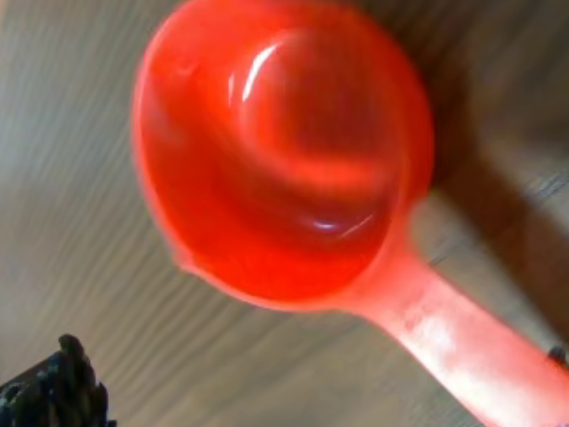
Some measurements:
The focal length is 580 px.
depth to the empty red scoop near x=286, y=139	13.7 centimetres.
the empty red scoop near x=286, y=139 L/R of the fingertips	Left.
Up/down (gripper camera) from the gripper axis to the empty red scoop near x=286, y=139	Up.
